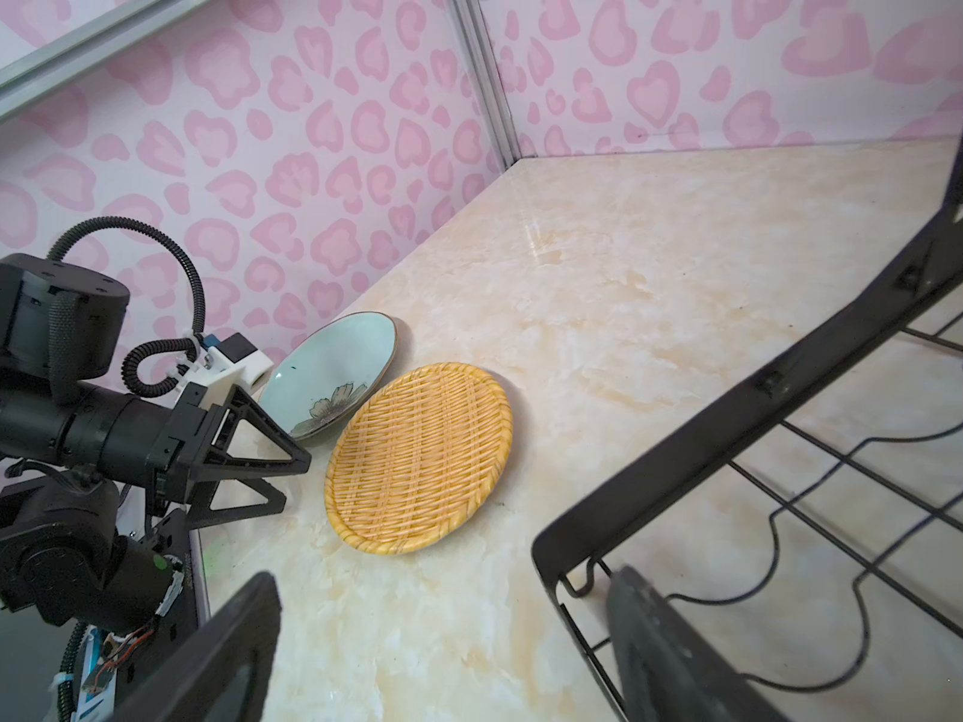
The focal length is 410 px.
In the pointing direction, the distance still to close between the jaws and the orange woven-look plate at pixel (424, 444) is 23.2 cm.
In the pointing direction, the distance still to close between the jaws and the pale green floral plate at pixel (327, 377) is 38.8 cm.
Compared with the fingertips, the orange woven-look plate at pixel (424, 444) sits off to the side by 0.9 cm left.
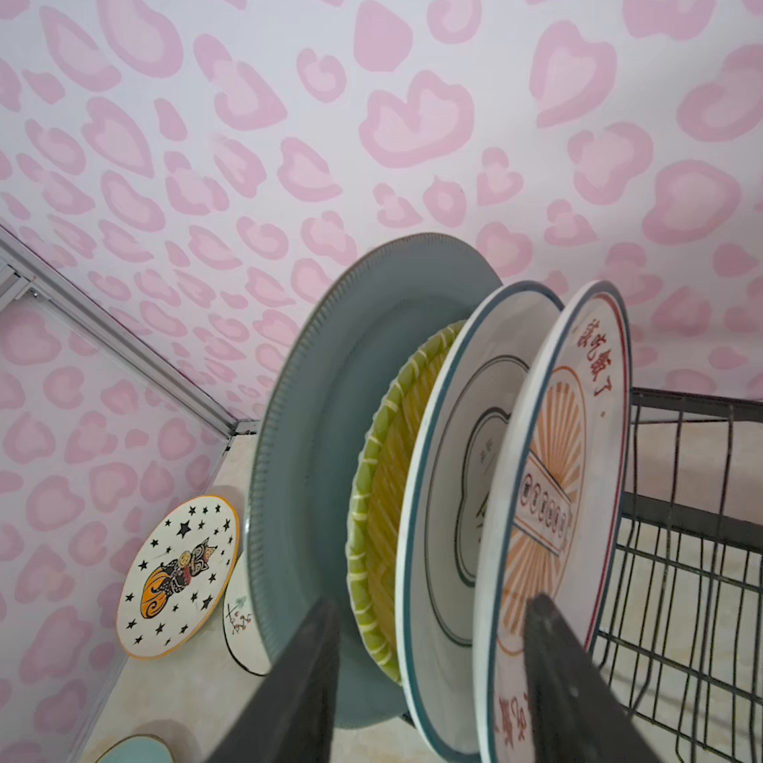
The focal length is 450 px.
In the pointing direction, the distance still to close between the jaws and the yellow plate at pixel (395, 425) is 9.8 cm.
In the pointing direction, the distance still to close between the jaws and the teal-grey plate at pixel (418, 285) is 14.3 cm.
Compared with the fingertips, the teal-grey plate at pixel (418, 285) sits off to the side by 0.1 cm left.
